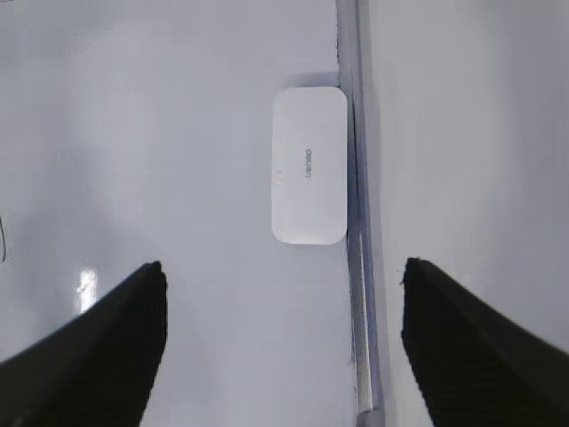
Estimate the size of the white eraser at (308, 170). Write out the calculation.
True size ≈ 12.8 cm
Opposite edges: (308, 244), (309, 88)
Apparent size = √((309 − 308)² + (244 − 88)²) = 156 px
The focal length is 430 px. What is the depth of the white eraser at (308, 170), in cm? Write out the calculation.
Distance = focal length × true size ÷ apparent size = 430 × 12.8 ÷ 156 = 35.3 cm
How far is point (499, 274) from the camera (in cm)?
36.0
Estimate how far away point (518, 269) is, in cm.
35.8
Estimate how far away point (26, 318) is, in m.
0.41
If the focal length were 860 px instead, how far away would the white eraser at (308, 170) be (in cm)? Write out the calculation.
Distance = focal length × true size ÷ apparent size = 860 × 12.8 ÷ 156 = 70.6 cm
